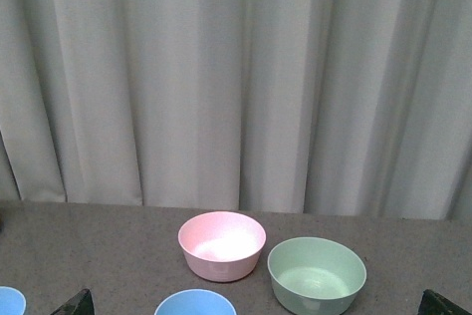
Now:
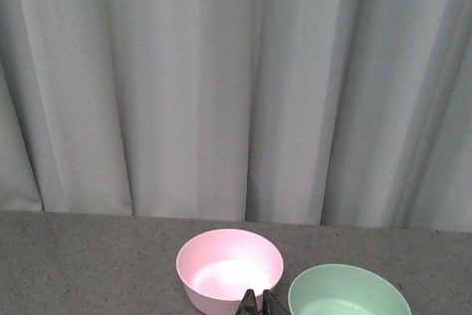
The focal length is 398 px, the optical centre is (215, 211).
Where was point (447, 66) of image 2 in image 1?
[404, 77]
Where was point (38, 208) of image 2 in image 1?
[62, 200]
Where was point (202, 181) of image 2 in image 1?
[201, 175]
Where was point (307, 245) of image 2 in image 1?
[290, 229]
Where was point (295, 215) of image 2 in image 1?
[281, 205]
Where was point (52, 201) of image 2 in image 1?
[74, 194]
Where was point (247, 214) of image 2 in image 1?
[240, 205]
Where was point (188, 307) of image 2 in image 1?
[188, 273]
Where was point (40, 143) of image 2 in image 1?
[66, 142]
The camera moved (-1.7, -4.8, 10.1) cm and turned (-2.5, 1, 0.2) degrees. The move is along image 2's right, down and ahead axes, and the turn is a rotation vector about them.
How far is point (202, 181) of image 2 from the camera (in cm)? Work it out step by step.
Same point in image 1: (201, 175)
Lens distortion: small
Without the rotation = (201, 175) rotated by (2.5, -1, -0.2) degrees = (194, 157)
Parallax in y = 157 - 181 = -24 px
Pixels from centre = 157 - 211 = -54 px
Depth = (focal length * move down - pixels from centre * move ahead) / parallax = (398 * (-4.8) - (-54) * 10.1) / (-24) = (-1910.4 - (-545.4)) / (-24) = -1365 / (-24) = 56.9 cm
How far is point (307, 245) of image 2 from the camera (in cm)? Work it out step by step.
Same point in image 1: (290, 229)
Lens distortion: small
Without the rotation = (290, 229) rotated by (2.5, -1, -0.2) degrees = (283, 211)
Parallax in y = 211 - 245 = -34 px
Pixels from centre = 211 - 211 = 0 px
Depth = (focal length * move down - pixels from centre * move ahead) / parallax = (398 * (-4.8) - 0 * 10.1) / (-34) = (-1910.4 - 0) / (-34) = -1910.4 / (-34) = 56.2 cm
